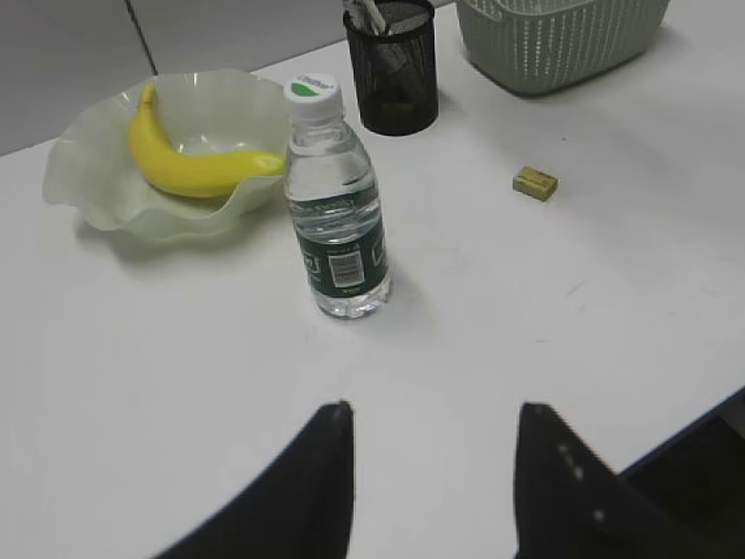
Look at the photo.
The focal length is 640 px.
Which direction, right or left, is a sideways-moving arm going if it passes over the yellow eraser before the bottle near <329, 179>?
Answer: left
From the wrist camera's view, which side of the yellow eraser faces toward the gripper: left or right?
Answer: left
